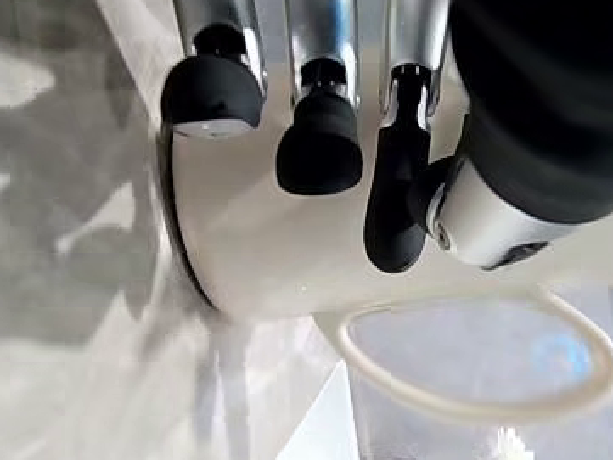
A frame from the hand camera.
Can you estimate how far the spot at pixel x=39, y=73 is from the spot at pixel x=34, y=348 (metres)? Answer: 0.047 metres
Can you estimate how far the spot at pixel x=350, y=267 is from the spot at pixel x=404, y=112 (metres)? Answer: 0.048 metres
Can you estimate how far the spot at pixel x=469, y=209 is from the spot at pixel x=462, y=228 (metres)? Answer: 0.007 metres
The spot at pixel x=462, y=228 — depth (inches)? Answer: 3.9 inches
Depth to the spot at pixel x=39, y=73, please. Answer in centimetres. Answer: 10.0 centimetres
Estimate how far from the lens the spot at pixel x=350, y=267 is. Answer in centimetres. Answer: 15.5 centimetres
